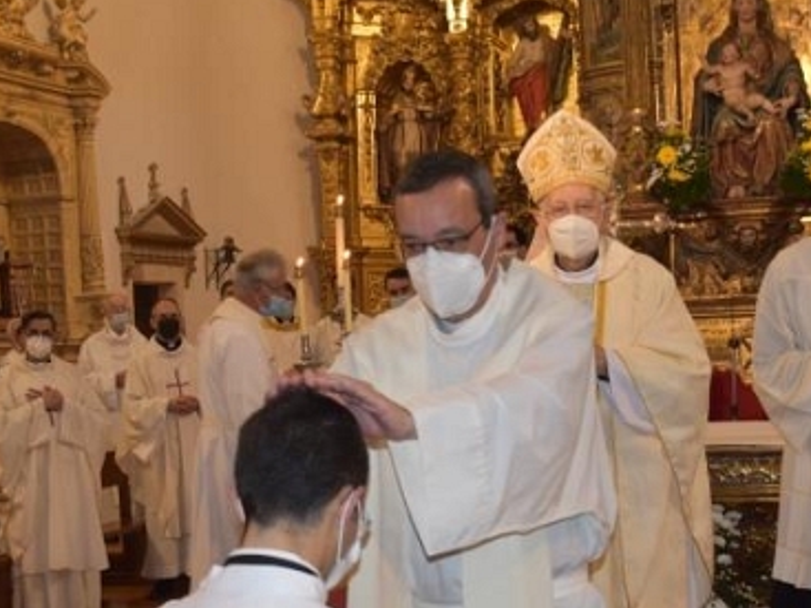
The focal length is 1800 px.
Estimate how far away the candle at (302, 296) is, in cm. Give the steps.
Edges: (300, 255), (306, 337)
True size ≈ 27.4 cm
Size in the image = sqrt((306 - 300)^2 + (337 - 255)^2) = 82 px
Distance = focal length * true size / size in the image = 1800 * 27.4 / 82 = 601.5 cm
